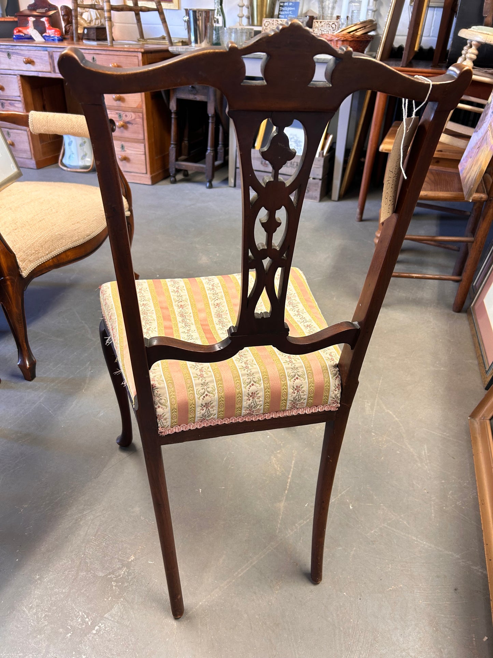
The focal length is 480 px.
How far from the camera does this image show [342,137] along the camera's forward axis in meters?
2.91

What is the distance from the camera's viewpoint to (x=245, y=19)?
333 centimetres

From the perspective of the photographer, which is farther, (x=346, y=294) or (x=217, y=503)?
(x=346, y=294)

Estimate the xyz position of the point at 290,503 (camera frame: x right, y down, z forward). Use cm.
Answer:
(11, 45, 124)

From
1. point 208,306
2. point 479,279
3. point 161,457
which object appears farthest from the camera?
point 479,279

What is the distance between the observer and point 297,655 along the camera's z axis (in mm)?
945

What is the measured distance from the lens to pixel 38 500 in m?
1.21

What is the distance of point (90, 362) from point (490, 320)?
1.47 metres

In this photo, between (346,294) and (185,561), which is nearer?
(185,561)

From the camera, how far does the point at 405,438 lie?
1.44 metres

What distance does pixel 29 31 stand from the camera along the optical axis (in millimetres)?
3258

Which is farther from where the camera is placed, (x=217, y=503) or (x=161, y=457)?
(x=217, y=503)

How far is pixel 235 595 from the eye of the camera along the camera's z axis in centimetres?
104

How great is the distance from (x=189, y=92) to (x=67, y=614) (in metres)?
2.90

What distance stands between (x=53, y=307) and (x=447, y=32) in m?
2.80

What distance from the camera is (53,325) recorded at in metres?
1.87

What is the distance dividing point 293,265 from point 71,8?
2.64 m

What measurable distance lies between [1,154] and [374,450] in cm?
172

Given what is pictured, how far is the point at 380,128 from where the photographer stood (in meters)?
2.49

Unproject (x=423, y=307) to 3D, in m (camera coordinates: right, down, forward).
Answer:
(0.77, -0.09, 2.08)

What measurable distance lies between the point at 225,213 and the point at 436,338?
5.09ft

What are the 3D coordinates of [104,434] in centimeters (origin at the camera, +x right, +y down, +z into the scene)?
(-42, 31, 141)

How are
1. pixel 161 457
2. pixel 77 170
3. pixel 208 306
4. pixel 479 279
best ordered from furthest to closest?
pixel 77 170 > pixel 479 279 > pixel 208 306 > pixel 161 457
